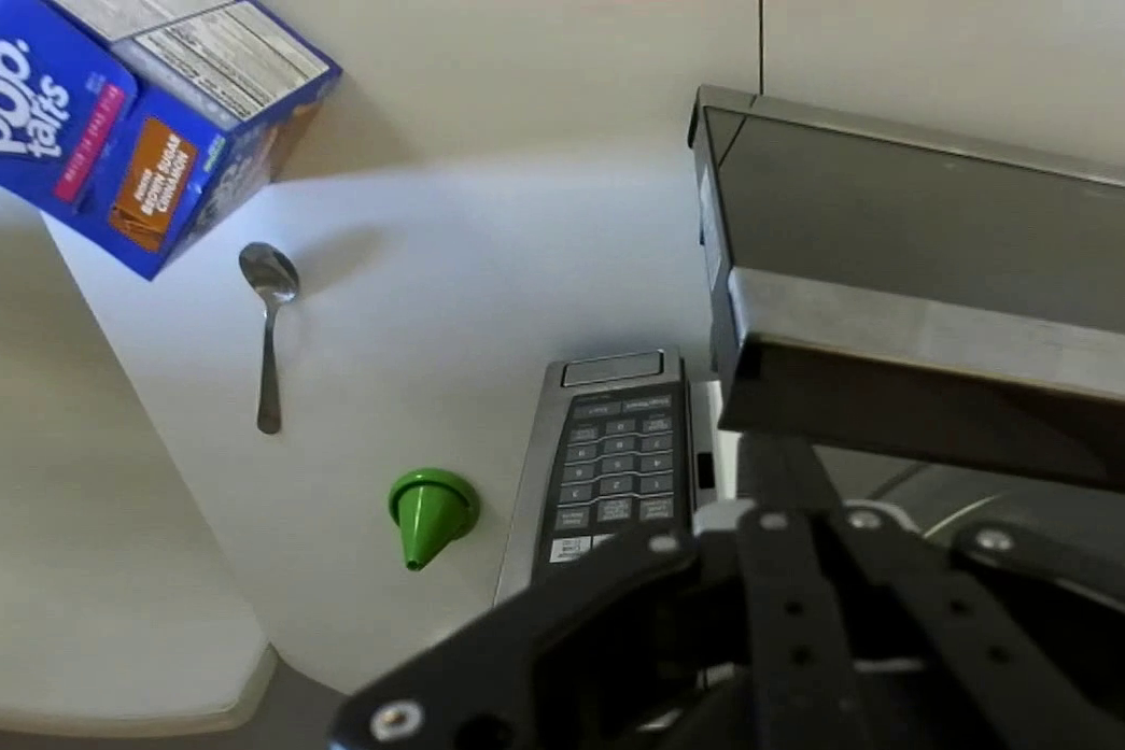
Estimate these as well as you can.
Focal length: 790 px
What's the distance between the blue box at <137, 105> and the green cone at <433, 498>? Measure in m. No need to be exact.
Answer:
It's about 0.34 meters.
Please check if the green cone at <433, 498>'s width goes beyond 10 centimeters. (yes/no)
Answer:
No
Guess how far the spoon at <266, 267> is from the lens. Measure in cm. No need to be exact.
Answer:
That's 51 centimeters.
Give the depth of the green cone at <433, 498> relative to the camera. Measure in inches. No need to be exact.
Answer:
It's 24 inches away.
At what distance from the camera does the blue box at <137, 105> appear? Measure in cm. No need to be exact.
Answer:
I'd say 33 centimeters.
